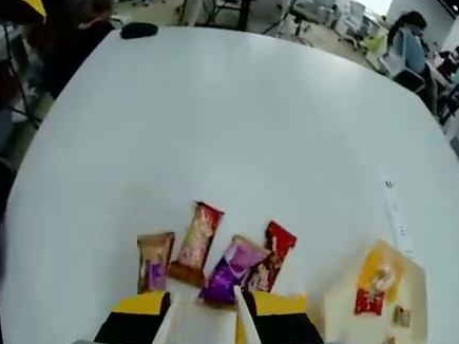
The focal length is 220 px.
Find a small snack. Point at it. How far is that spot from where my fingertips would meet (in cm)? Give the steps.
Where the fingertips would meet: at (226, 279), depth ≈ 12.8 cm
Small snack: at (187, 268), depth ≈ 20.2 cm
Forward = object depth − fingertip depth = 20.2 − 12.8 = 7.4 cm
Right of the fingertips ≈ -3.1 cm
Down from the fingertips ≈ 2.0 cm
Straight-line distance = √(forward² + right² + down²) = √(7.4² + (-3.1)² + 2.0²) = 8.3 cm
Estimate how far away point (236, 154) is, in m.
0.287
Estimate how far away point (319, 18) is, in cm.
166.6
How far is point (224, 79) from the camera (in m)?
0.372
